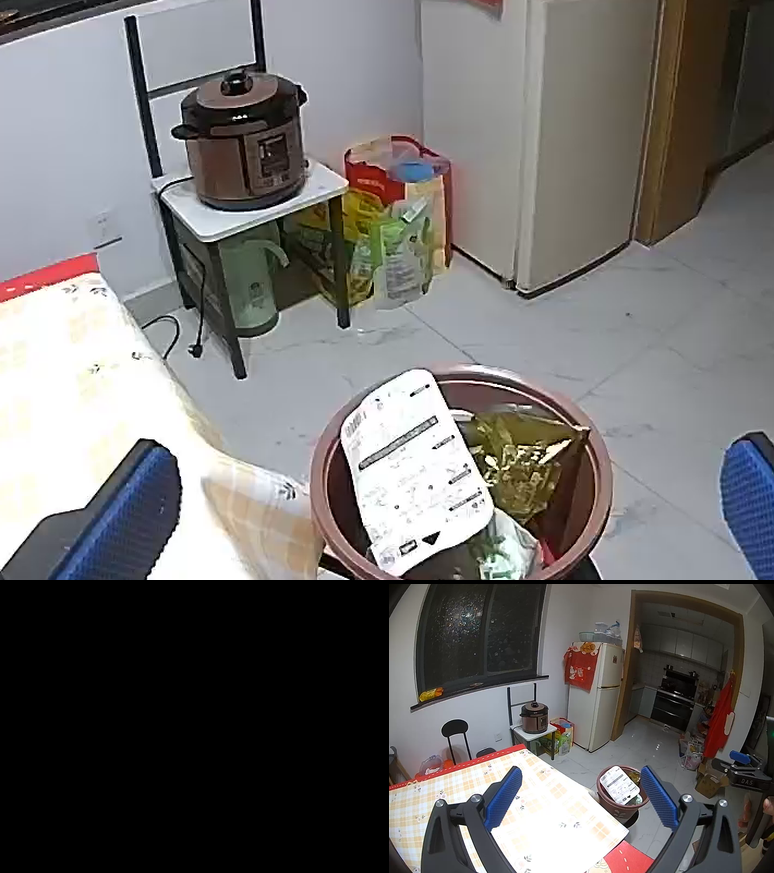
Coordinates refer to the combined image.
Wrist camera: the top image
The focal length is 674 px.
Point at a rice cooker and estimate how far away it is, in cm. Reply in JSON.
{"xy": [243, 140], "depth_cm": 136.1}
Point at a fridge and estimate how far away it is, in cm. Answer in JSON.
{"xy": [559, 15], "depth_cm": 147.3}
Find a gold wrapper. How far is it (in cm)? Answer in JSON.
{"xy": [521, 462], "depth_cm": 55.8}
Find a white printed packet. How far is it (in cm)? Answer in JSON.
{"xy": [412, 473], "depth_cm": 53.1}
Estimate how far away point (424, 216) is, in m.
1.842
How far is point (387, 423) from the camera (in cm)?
56.6
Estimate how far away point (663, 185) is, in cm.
201.1
